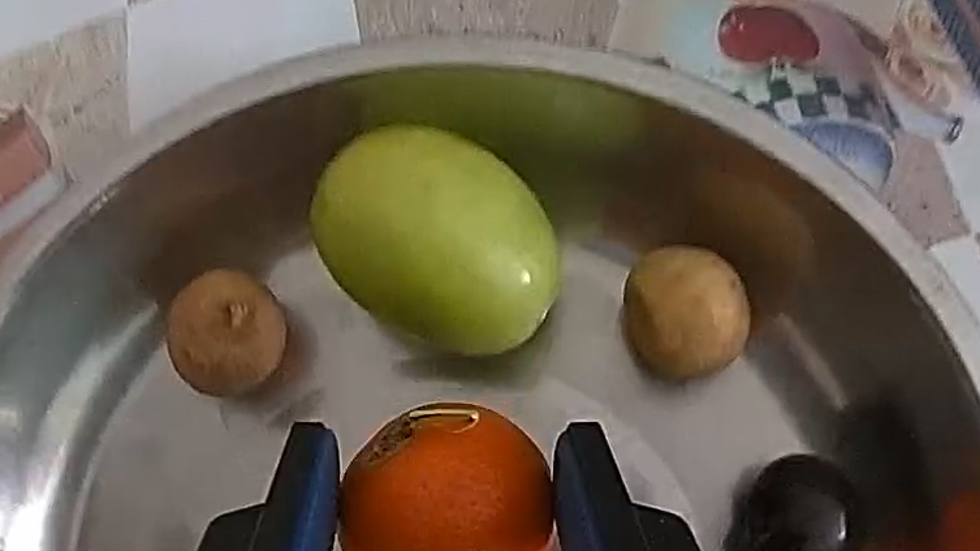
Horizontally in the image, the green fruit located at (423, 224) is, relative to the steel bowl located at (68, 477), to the right.
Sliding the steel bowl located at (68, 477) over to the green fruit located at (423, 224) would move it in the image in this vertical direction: up.
